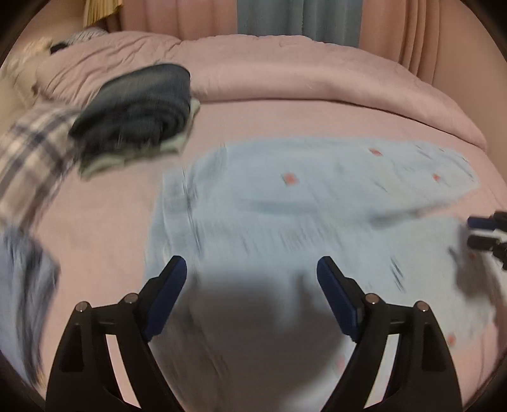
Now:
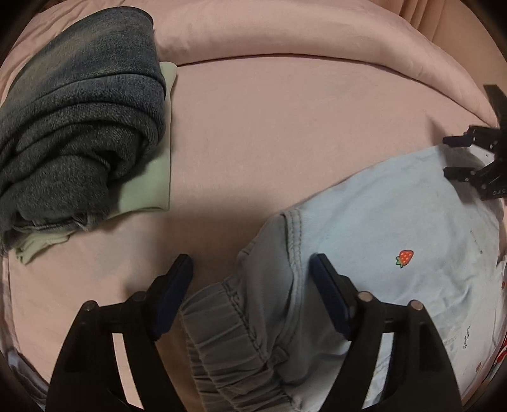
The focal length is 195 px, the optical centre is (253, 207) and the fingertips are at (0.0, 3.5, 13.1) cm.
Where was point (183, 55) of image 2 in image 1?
[204, 97]
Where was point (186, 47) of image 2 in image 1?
[206, 92]
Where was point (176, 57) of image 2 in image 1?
[200, 97]
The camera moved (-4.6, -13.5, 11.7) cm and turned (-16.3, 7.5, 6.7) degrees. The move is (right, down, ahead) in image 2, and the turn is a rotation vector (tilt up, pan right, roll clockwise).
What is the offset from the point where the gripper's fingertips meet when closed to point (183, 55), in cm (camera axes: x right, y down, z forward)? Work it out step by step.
Match in image 1: (204, 97)
Lens distortion: too large to triangulate
Estimated depth ~ 16.7 cm
Right of the camera ~ -8.2 cm
Down from the camera ~ -18.0 cm
Offset = (right, down, depth) - fingertips = (-8.2, -18.0, 16.7) - (0.0, 3.5, 13.1) = (-8.2, -21.5, 3.6) cm
If I closed now, would that point be between the fingertips? no
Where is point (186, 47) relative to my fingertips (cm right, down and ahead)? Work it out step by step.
Match in image 1: (206, 92)
Lens distortion: too large to triangulate
Estimated depth ~ 15.8 cm
Right of the camera ~ -7.7 cm
Down from the camera ~ -18.5 cm
Offset = (right, down, depth) - fingertips = (-7.7, -18.5, 15.8) - (0.0, 3.5, 13.1) = (-7.7, -22.0, 2.7) cm
If I closed now, would that point be between the fingertips? no
